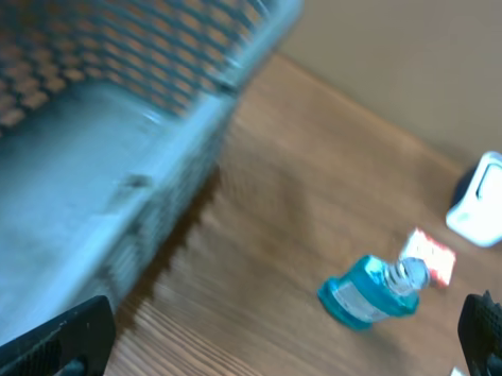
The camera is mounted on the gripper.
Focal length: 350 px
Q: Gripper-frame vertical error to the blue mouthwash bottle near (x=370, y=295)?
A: 19.0 cm down
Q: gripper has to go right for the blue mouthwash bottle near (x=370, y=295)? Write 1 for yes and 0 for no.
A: 1
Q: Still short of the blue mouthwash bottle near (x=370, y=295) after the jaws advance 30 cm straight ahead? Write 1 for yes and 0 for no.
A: 0
